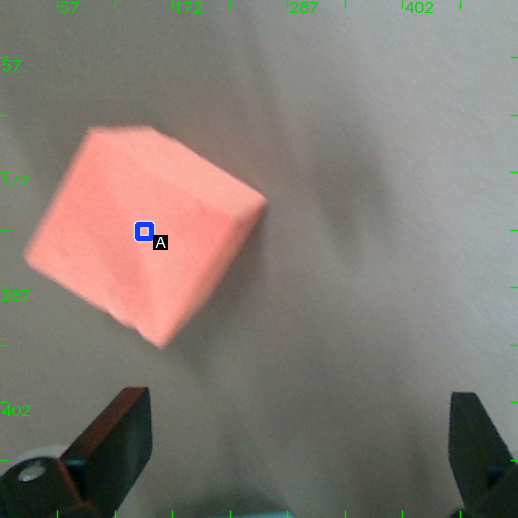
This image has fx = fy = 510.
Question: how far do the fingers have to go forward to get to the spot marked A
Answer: 27mm

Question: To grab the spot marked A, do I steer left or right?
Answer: left

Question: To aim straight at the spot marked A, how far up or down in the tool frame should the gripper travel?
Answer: 58mm up

